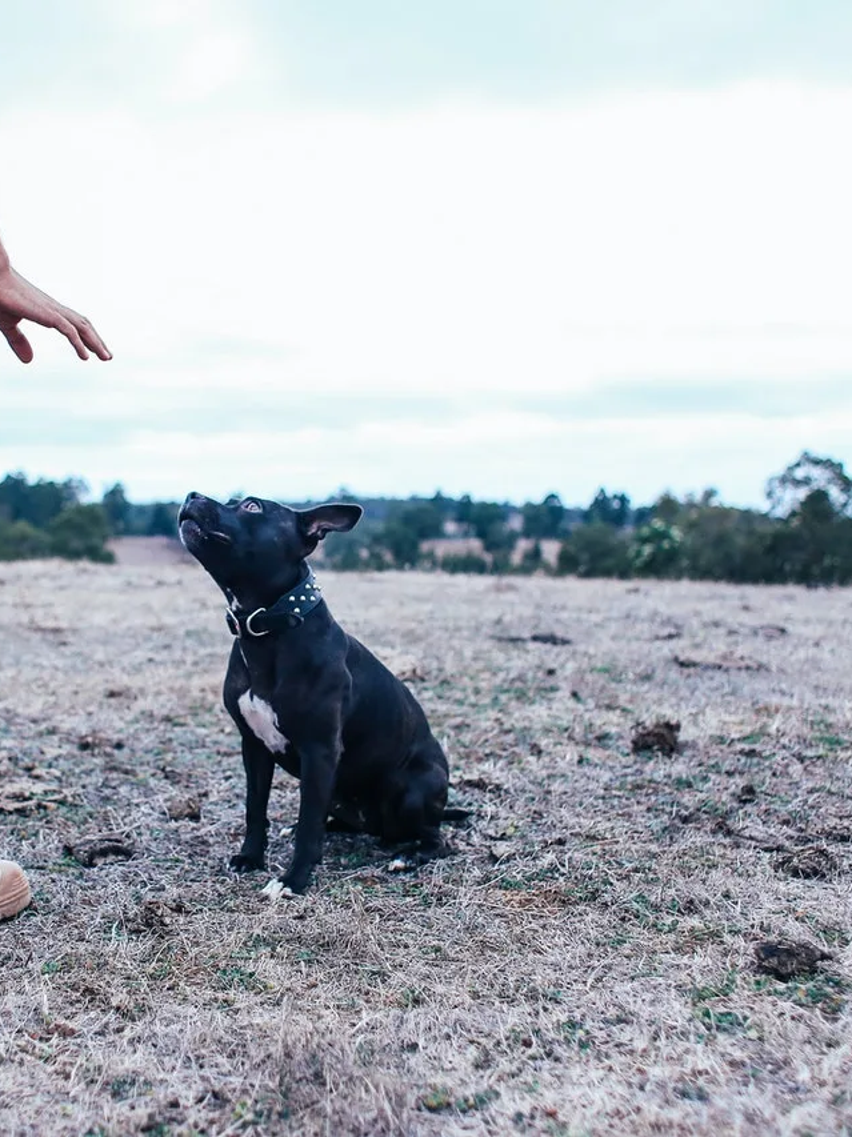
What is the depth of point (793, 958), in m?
2.332
